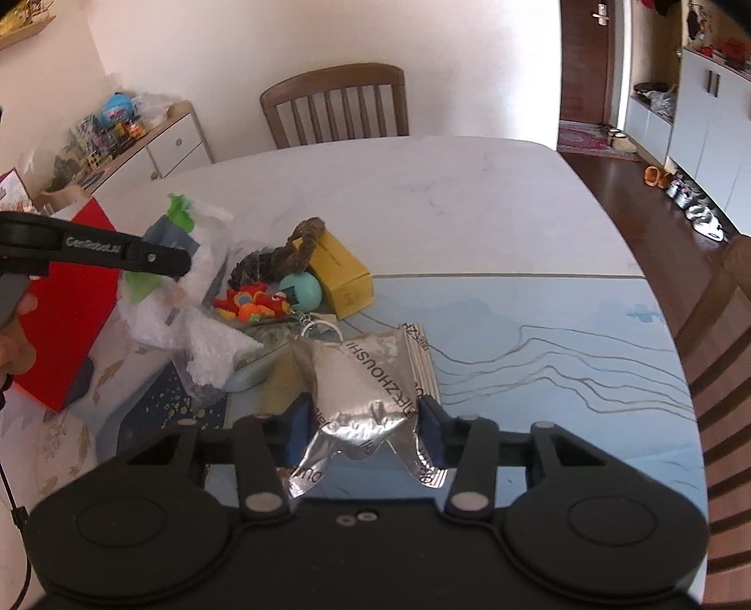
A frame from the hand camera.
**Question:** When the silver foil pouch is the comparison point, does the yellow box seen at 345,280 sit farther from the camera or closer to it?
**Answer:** Farther.

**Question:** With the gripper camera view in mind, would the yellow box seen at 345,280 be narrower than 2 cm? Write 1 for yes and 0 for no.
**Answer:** 0

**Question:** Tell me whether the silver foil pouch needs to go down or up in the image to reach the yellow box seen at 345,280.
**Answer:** Up.

